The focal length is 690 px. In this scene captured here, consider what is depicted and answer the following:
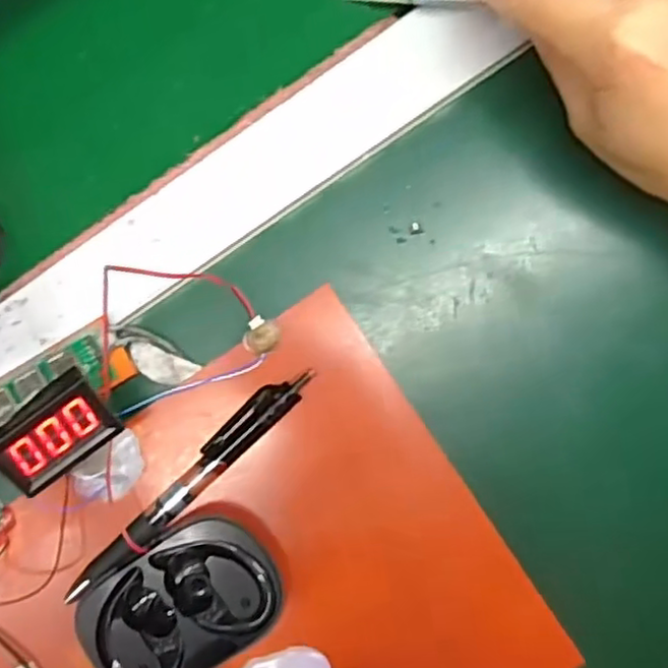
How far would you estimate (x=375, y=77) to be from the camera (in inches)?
13.12

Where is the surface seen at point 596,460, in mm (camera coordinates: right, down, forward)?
(116, 61, 337)

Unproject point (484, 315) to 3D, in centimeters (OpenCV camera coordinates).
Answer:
(6.3, -0.5, 33.1)

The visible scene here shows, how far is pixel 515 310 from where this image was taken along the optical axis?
13.11 inches

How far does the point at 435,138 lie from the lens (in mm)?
331

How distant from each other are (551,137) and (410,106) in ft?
0.198

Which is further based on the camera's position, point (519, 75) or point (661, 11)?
point (519, 75)

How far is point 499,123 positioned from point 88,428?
8.51 inches

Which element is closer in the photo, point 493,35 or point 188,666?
point 188,666

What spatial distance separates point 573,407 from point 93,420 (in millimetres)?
216

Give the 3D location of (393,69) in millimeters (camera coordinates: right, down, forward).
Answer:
(21, -112, 333)

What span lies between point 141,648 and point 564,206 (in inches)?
10.27

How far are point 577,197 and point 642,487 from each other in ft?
0.438

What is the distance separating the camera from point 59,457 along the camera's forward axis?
0.834 feet

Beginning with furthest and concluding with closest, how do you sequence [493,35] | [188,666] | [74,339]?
[493,35] > [74,339] > [188,666]

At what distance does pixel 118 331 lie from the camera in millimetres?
307

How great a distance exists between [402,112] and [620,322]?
135 millimetres

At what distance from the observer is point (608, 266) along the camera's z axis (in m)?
0.335

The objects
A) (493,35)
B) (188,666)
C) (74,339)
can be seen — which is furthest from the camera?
(493,35)

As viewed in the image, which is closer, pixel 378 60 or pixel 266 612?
pixel 266 612

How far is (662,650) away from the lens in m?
0.324

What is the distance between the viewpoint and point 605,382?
1.111 feet

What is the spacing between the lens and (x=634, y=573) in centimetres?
33.1
